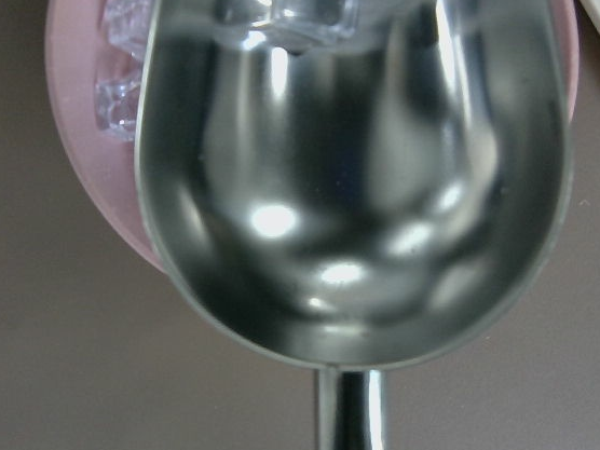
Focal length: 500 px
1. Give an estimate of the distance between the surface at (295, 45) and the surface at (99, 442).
about 24.1 cm
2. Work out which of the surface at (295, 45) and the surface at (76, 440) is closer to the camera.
the surface at (295, 45)
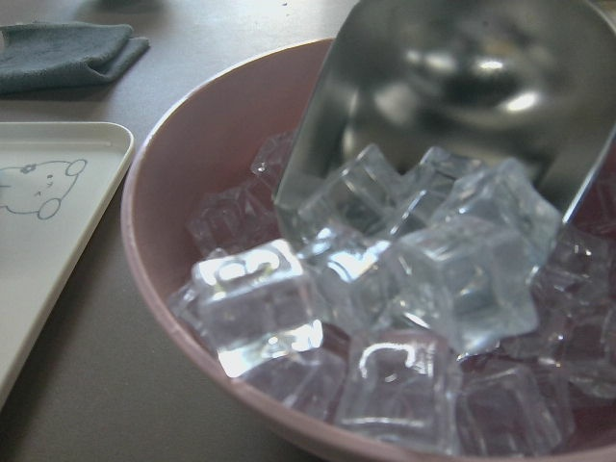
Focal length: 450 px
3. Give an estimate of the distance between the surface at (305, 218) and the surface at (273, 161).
about 5.0 cm
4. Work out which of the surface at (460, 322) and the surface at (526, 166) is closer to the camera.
the surface at (460, 322)
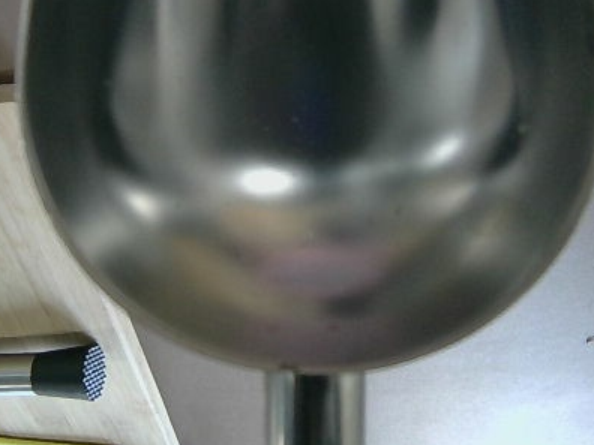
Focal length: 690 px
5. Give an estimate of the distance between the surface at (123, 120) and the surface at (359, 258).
about 4.3 cm
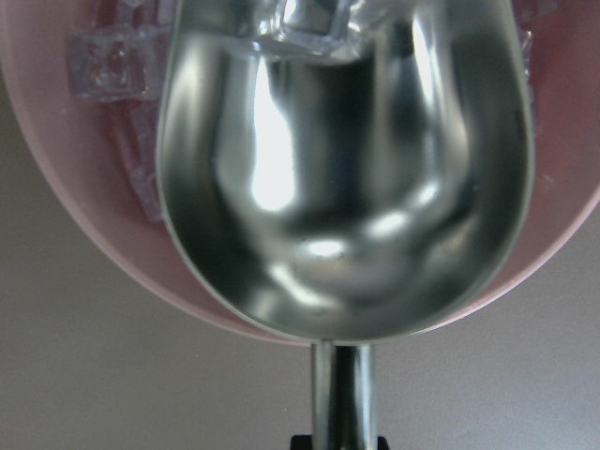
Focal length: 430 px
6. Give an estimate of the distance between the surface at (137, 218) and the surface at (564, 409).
about 29.3 cm
